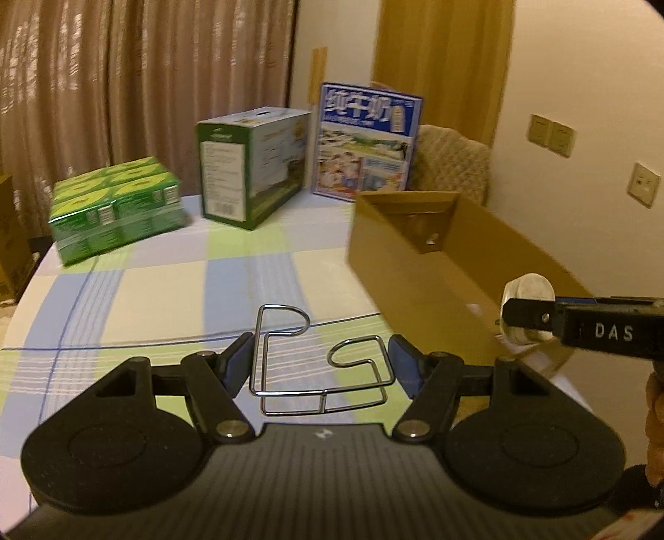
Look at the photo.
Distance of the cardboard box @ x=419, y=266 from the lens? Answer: 12.6 in
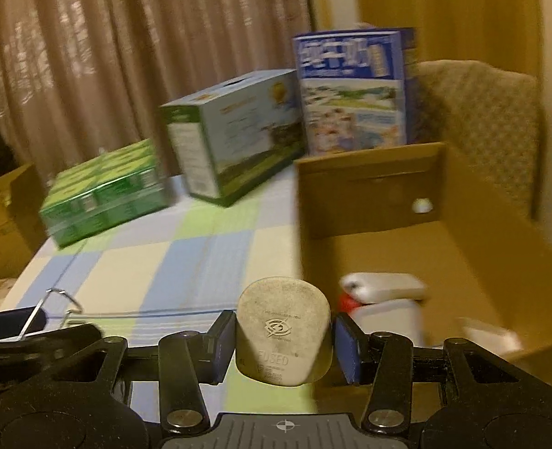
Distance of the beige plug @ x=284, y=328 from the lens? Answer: 5.1 in
